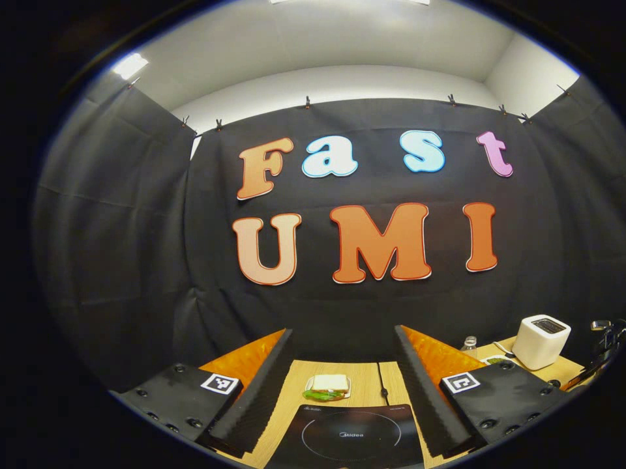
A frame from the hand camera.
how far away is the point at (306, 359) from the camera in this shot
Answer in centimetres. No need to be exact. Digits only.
73
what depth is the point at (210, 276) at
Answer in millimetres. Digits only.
891
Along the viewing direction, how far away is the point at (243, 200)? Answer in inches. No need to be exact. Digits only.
36
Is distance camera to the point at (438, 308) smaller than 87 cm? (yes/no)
Yes
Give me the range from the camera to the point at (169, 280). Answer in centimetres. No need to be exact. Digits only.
74
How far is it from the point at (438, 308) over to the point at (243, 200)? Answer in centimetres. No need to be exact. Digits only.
95
